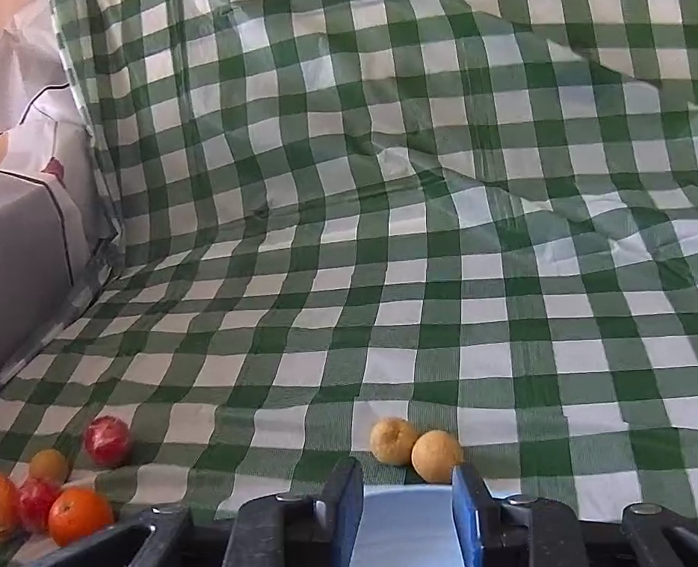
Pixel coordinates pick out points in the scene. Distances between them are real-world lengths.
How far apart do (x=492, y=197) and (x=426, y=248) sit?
0.071 m

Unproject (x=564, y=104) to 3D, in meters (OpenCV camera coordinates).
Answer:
(0.196, -0.171, 0.478)

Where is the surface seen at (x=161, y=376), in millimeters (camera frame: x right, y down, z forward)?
(-139, 65, 395)

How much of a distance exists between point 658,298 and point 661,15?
0.302 metres

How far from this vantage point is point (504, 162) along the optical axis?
1.590 ft

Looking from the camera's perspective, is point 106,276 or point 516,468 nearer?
point 516,468

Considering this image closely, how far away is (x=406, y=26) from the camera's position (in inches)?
19.91

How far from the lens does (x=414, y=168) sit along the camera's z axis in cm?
49.2

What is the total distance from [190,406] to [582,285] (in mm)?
298

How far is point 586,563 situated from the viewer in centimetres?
6.8

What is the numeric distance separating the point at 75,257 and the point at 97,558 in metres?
0.516

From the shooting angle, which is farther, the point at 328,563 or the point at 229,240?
the point at 229,240

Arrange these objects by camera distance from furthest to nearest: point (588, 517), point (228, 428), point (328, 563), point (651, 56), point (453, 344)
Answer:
point (651, 56)
point (453, 344)
point (228, 428)
point (588, 517)
point (328, 563)

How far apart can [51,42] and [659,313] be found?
0.727m

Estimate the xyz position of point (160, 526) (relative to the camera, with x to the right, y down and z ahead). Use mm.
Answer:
(-33, 40, 84)

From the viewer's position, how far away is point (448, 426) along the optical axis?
0.304 metres

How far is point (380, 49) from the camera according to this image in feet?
1.699

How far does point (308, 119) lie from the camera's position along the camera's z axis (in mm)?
530

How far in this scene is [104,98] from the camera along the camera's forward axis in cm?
58.0

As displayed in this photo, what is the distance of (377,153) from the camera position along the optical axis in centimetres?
51.2

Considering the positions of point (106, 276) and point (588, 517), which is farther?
point (106, 276)

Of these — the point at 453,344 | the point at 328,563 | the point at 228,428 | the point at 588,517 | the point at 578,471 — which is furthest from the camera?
the point at 453,344

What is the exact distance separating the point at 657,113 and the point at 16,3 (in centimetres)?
99.0
